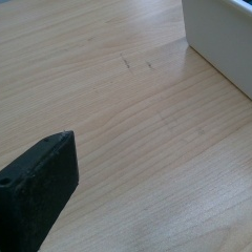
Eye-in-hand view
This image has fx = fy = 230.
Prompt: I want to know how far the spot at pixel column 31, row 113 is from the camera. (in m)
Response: 0.239

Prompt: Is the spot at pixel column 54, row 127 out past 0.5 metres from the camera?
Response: No.

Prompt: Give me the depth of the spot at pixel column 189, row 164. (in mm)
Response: 169

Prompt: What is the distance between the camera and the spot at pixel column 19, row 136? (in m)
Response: 0.225

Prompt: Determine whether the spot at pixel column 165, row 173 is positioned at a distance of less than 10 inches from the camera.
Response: Yes.

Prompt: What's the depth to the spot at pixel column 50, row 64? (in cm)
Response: 28.4

